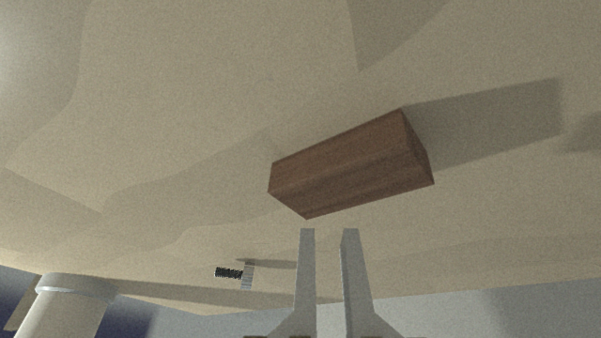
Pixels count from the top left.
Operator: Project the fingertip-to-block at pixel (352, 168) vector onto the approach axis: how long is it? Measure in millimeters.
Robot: 19 mm
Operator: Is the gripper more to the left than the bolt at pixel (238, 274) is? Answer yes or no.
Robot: no
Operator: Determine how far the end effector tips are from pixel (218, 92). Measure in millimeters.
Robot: 77 mm
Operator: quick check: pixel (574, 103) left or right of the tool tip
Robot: right
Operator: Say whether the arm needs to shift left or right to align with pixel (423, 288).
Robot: right
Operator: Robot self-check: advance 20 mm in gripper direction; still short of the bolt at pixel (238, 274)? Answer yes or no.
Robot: yes
